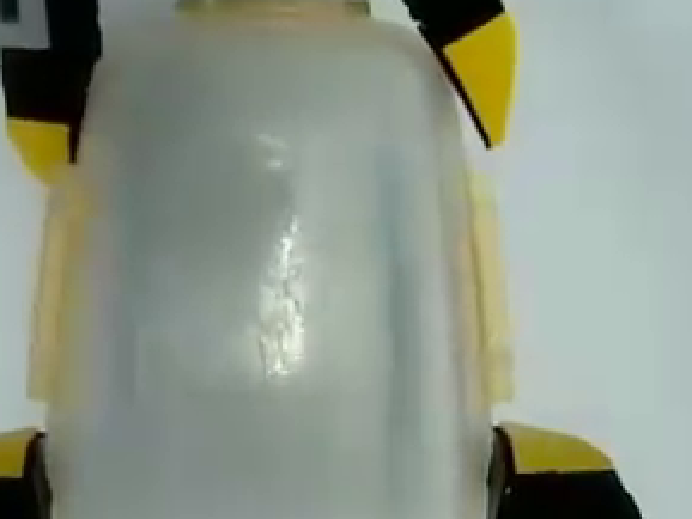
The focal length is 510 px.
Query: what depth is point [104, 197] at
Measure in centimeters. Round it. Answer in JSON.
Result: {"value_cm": 15}
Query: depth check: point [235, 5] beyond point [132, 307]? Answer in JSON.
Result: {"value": true}
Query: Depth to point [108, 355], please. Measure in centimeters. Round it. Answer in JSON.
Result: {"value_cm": 14}
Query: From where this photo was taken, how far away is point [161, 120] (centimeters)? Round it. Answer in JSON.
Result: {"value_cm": 16}
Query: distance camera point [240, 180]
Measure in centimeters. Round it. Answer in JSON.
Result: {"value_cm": 17}
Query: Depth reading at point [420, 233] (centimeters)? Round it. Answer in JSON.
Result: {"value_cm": 17}
